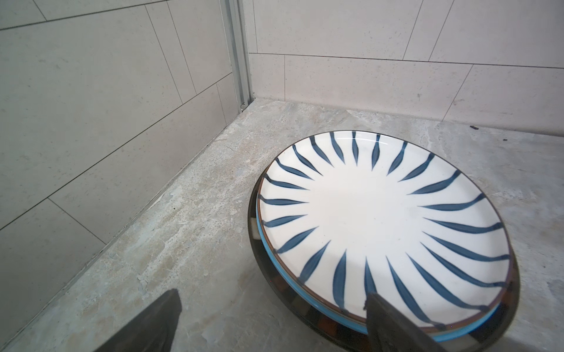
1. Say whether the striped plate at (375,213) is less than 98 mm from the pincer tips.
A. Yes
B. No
B
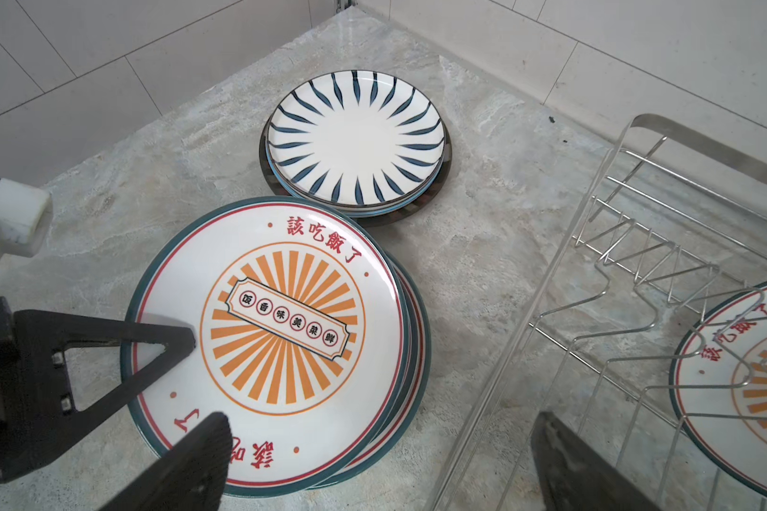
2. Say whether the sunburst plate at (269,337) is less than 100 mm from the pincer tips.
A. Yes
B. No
B
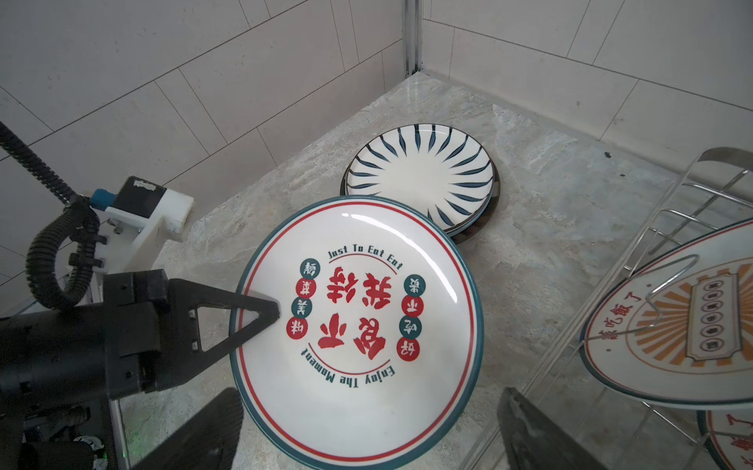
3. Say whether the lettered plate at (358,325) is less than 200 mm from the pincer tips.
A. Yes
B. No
A
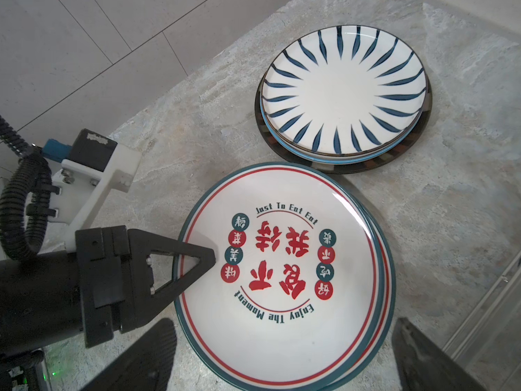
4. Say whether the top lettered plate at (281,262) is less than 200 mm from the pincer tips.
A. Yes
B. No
A
